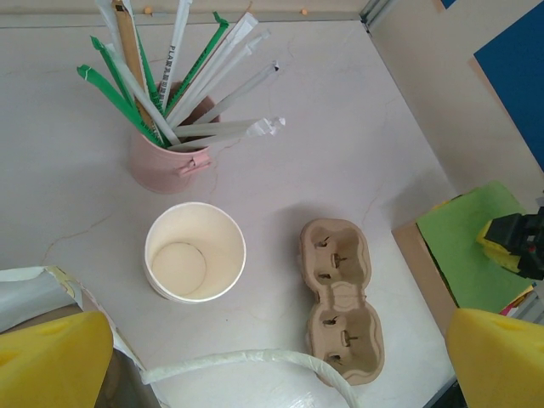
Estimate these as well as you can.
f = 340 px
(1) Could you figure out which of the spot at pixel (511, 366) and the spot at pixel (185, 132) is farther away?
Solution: The spot at pixel (185, 132)
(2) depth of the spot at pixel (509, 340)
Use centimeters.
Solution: Around 7.1 centimetres
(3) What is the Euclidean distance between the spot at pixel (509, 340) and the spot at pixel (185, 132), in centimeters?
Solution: Around 37.2 centimetres
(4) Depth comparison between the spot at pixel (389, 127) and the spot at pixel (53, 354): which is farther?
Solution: The spot at pixel (389, 127)
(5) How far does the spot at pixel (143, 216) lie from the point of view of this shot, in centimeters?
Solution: Around 42.0 centimetres
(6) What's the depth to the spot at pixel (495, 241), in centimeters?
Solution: Around 47.5 centimetres
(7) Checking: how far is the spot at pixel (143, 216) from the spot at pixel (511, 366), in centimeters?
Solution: Around 41.0 centimetres
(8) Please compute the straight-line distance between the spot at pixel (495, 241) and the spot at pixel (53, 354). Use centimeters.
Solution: Around 54.7 centimetres
